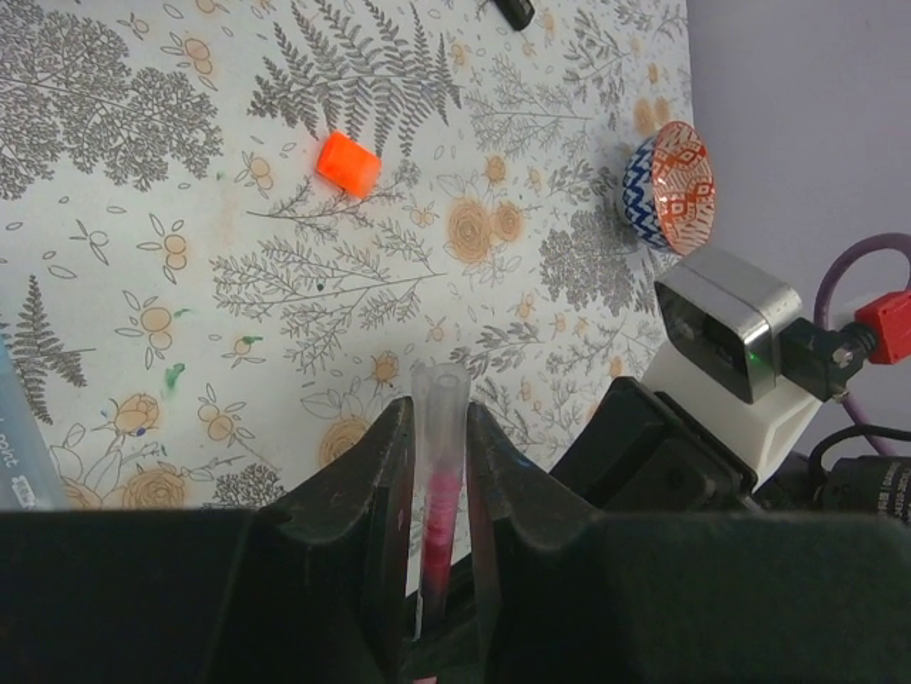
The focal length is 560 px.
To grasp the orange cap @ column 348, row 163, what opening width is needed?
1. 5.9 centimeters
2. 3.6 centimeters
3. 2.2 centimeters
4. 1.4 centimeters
2.
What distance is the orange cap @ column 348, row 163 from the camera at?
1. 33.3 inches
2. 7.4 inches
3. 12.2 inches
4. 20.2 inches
3.
